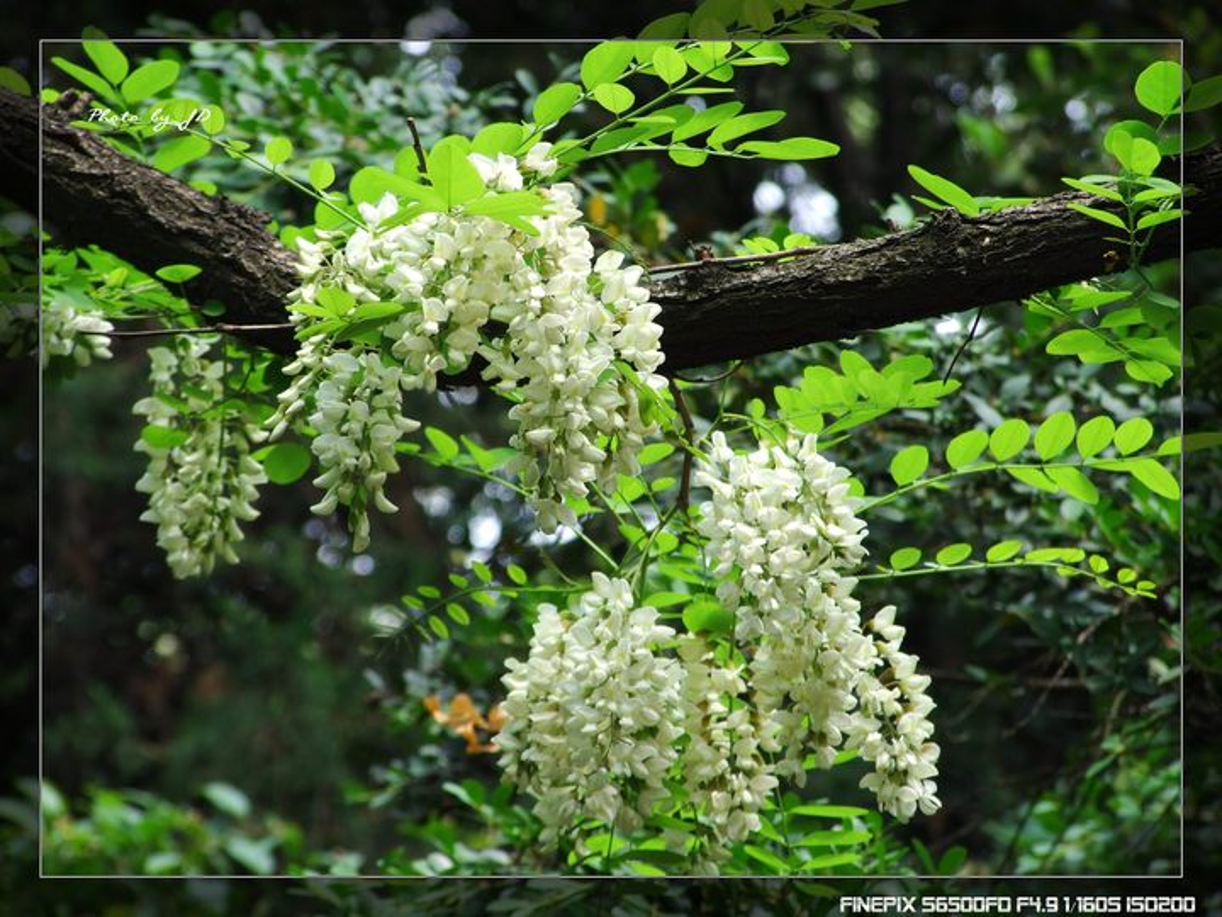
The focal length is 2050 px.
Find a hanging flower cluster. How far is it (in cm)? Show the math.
Pixel: (732, 678)
Endpoints: (518, 783), (891, 607)
Apparent span = sqrt((891 - 518)^2 + (783 - 607)^2) = 412 px
Physical span: about 18.7 cm
Distance = focal length * physical span / apparent span = 2050 * 18.7 / 412 = 93.0 cm
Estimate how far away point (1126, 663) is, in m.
1.28
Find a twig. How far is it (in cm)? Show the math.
Pixel: (197, 330)
Endpoints: (84, 333), (292, 325)
Apparent span = sqrt((292 - 84)^2 + (333 - 325)^2) = 208 px
Physical span: about 9.6 cm
Distance = focal length * physical span / apparent span = 2050 * 9.6 / 208 = 94.6 cm
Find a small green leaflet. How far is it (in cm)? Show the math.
Pixel: (791, 148)
Endpoints: (735, 150), (839, 148)
Apparent span = sqrt((839 - 735)^2 + (150 - 148)^2) = 104 px
Physical span: about 4.9 cm
Distance = focal length * physical span / apparent span = 2050 * 4.9 / 104 = 96.6 cm
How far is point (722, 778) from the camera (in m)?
0.94
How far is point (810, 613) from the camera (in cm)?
90.3
